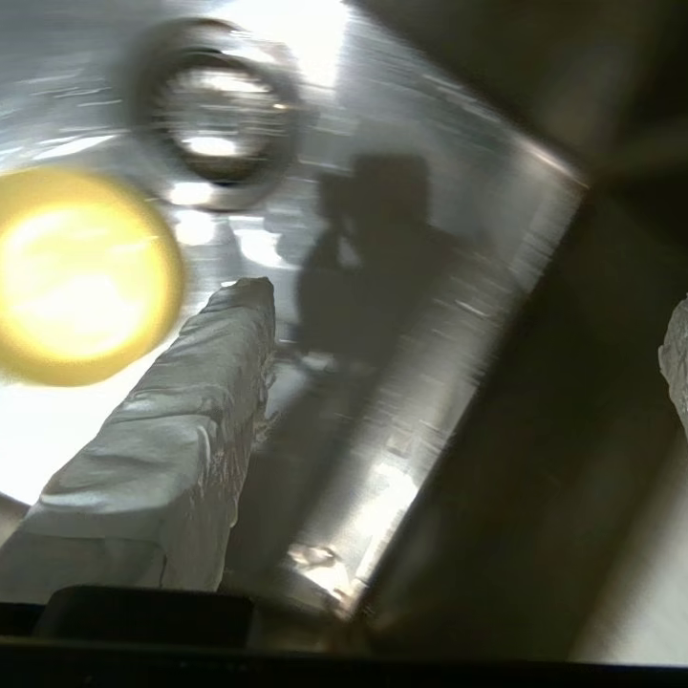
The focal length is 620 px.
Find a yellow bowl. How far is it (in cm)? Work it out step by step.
Position in the image: (58, 276)
Edge pixels: (62, 167), (62, 386)
Apparent span = 386 - 167 = 219 px
True span ≈ 13.3 cm
Depth = focal length · true span / apparent span = 620 · 13.3 / 219 = 37.7 cm
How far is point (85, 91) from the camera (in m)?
0.37
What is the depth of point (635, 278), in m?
0.35
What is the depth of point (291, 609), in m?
0.42
